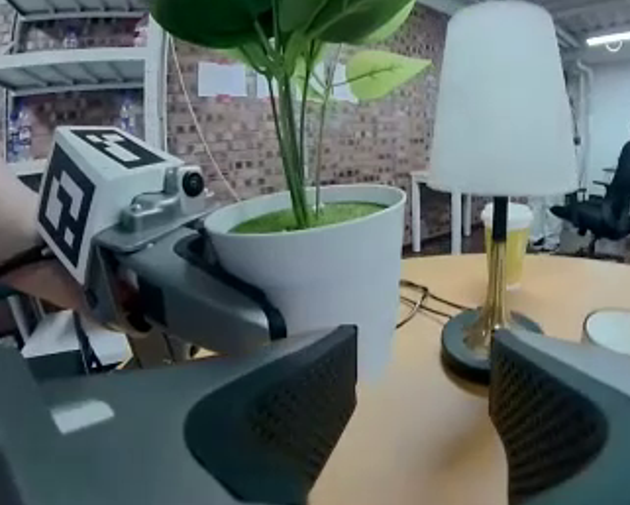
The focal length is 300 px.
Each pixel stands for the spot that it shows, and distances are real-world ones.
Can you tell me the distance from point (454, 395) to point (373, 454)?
0.341 feet

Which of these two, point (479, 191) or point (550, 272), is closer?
point (479, 191)

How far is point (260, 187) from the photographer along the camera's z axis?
2166mm

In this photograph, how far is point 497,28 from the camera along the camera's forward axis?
0.570 ft

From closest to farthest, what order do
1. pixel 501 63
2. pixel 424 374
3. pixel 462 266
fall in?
pixel 501 63 → pixel 424 374 → pixel 462 266

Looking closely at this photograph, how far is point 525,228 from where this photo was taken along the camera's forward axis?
40.0 centimetres

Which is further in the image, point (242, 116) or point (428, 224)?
point (428, 224)

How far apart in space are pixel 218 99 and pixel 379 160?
1345 mm

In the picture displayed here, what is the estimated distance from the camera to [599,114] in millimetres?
2875

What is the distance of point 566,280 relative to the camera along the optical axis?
0.430m

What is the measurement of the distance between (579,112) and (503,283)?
16.803 feet

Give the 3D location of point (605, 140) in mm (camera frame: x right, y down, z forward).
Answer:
(4347, -1573, 2914)

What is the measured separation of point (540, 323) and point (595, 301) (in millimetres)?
126

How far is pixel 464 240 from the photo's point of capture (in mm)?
2821

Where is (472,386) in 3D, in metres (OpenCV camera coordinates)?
(0.159, 0.154, 0.294)

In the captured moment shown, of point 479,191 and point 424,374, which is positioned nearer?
point 479,191

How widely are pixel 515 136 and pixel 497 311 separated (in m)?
0.200

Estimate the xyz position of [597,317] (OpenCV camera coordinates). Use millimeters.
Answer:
(246, 75, 197)

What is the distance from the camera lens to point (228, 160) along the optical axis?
2.034 metres

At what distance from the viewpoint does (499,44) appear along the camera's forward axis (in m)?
0.177

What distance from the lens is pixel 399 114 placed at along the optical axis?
238.0cm

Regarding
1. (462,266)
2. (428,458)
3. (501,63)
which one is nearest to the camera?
(501,63)

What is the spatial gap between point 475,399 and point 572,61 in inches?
206.29
